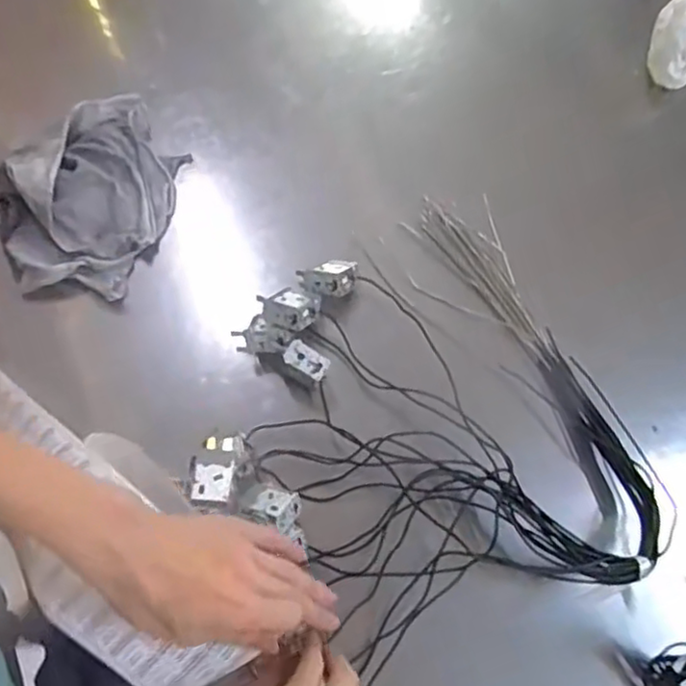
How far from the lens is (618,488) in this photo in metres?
0.611

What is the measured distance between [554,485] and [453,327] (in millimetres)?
182

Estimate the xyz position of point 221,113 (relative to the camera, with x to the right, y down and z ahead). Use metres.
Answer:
(-0.129, -0.245, 0.708)

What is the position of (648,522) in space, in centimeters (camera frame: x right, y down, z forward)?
(26.8, 15.8, 57.2)

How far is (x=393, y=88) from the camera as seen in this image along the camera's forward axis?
0.753 meters

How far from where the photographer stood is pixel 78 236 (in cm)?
65.8

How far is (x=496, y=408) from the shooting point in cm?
65.3

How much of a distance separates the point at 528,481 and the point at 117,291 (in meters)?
0.442

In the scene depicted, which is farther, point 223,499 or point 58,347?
point 58,347

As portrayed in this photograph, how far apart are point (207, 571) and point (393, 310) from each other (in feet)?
1.190

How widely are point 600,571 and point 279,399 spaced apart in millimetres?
313

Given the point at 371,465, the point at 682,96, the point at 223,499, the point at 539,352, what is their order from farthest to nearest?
the point at 682,96 → the point at 539,352 → the point at 371,465 → the point at 223,499

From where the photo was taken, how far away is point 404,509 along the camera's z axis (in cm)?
56.6

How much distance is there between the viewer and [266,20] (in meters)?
0.786

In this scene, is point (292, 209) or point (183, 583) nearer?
point (183, 583)

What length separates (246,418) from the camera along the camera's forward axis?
0.603 m

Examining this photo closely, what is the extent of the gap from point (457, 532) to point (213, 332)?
29.6 cm

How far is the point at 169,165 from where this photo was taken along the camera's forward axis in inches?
27.69

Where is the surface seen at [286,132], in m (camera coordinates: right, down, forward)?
(-0.061, -0.226, 0.712)

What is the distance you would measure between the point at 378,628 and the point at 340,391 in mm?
216

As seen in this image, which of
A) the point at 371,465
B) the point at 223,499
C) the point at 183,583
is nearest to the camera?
the point at 183,583

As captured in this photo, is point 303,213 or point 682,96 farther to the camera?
point 682,96

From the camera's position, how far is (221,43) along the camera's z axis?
79.4 cm
